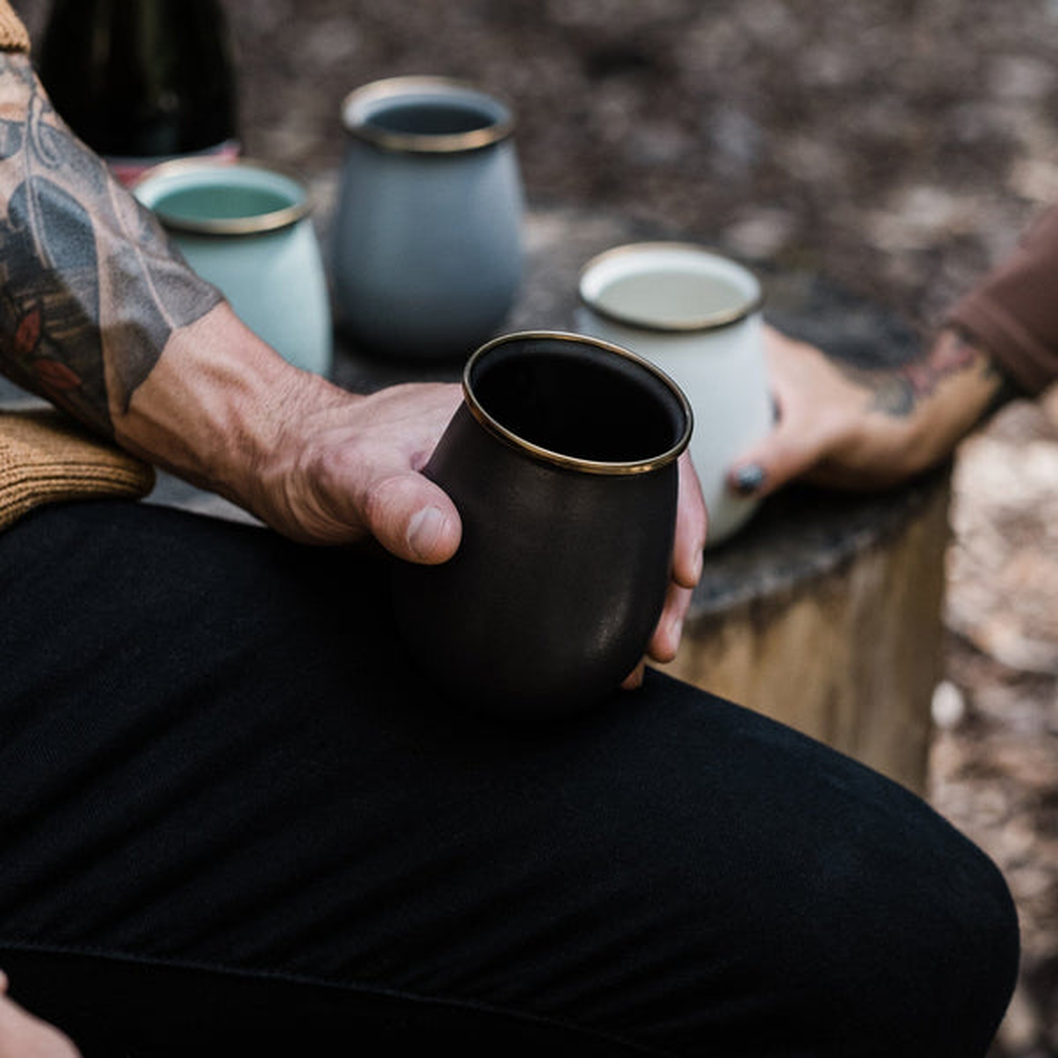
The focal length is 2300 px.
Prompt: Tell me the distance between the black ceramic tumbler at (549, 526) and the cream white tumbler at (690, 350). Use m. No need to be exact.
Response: 0.22 m

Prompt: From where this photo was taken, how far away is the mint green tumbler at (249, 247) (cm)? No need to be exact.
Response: 91 cm

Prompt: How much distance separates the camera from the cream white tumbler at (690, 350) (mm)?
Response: 866 mm

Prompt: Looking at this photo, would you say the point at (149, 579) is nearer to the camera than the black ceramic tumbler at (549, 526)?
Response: no

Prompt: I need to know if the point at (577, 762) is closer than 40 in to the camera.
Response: yes

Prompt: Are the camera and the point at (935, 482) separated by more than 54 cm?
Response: yes

